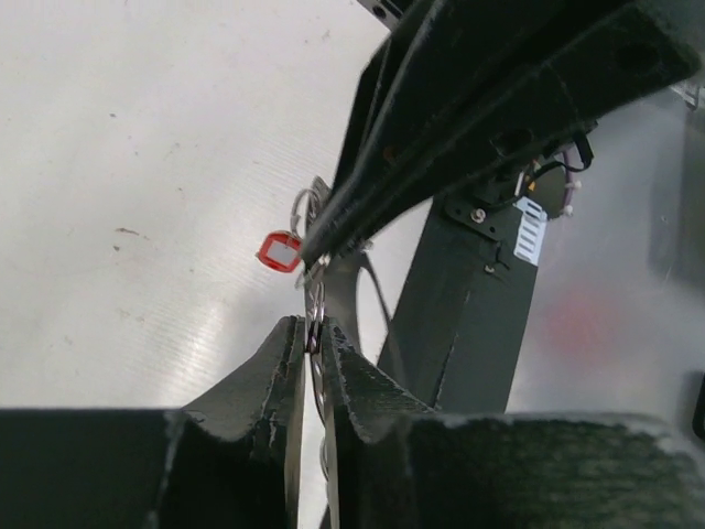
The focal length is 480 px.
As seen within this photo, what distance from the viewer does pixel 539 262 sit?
513mm

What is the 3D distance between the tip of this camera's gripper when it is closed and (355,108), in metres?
0.088

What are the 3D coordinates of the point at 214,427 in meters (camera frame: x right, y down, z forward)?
(-0.020, 0.023, 0.067)

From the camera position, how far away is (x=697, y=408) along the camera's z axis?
52.0 centimetres

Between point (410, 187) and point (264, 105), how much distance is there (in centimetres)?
34.8

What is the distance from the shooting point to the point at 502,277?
488 mm

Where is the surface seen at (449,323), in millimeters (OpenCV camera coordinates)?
(89, 55, 452)

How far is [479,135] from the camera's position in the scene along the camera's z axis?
136 millimetres

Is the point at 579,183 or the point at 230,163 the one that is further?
the point at 579,183

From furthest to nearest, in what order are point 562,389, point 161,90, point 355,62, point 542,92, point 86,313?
point 355,62 > point 562,389 > point 161,90 > point 86,313 > point 542,92

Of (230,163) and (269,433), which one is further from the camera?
(230,163)

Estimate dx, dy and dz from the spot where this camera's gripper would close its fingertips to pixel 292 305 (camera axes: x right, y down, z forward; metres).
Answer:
(-0.039, 0.015, 0.256)

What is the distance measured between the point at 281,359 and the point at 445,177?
78 mm

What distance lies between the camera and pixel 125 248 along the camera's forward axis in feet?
1.221

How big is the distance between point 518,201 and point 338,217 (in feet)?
1.289

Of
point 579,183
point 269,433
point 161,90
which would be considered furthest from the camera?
point 579,183

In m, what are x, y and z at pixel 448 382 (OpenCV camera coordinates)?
(0.085, 0.106, 0.434)

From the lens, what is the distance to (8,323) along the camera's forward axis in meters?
0.327

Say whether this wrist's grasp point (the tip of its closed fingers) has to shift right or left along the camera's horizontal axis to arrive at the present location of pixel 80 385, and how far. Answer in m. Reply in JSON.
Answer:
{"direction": "left", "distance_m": 0.184}

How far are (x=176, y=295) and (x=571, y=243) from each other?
0.414m

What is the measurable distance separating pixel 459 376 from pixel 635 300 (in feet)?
0.799

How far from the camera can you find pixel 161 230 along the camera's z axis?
0.387m

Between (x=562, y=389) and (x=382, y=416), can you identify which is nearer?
(x=382, y=416)

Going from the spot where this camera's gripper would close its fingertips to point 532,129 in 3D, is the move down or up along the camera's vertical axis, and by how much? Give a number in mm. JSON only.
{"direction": "up", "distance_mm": 56}

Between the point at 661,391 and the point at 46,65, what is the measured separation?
67.2cm

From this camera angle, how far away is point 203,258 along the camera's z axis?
1.284ft

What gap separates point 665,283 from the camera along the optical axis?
56.6cm
